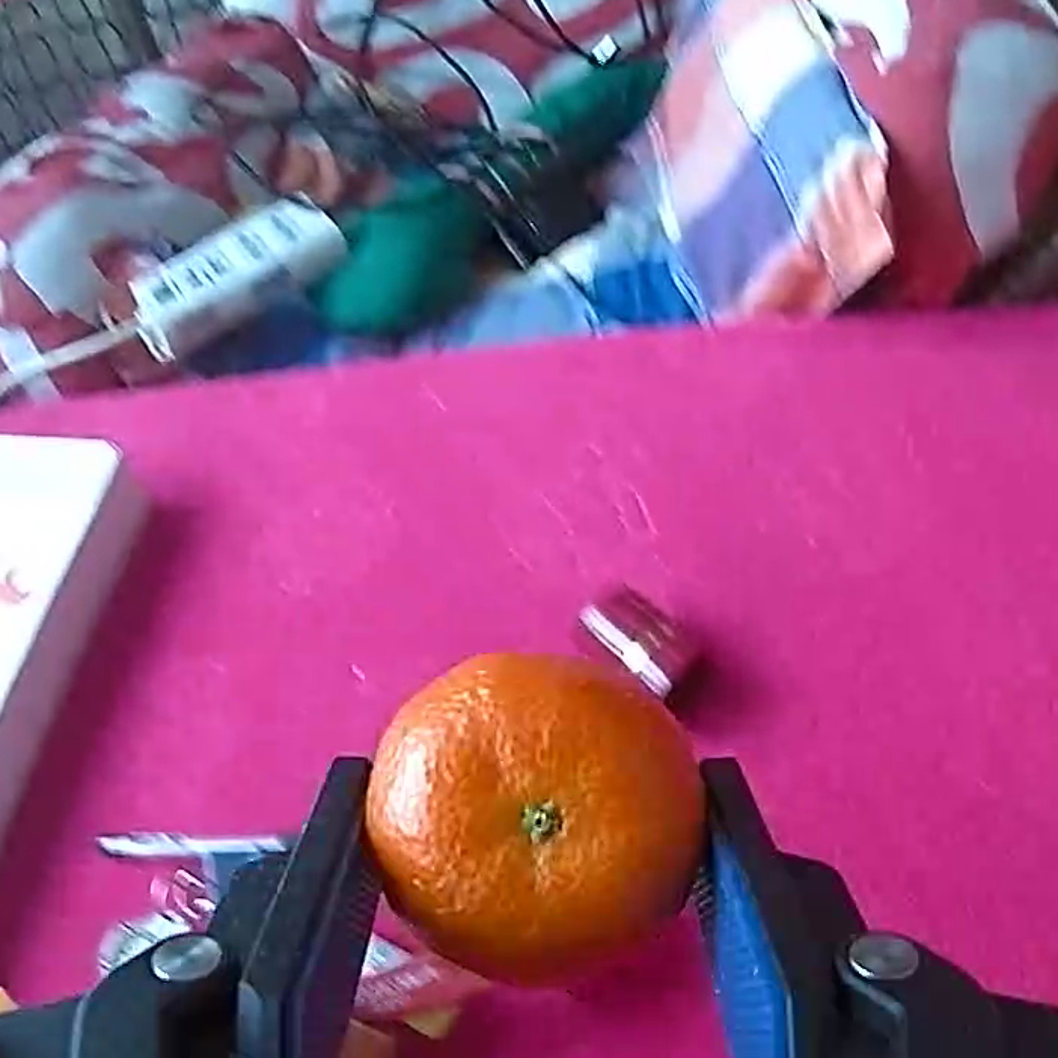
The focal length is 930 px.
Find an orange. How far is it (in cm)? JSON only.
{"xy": [538, 828], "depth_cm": 9.8}
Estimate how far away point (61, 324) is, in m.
0.508
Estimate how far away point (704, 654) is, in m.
0.316
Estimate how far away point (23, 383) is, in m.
0.512
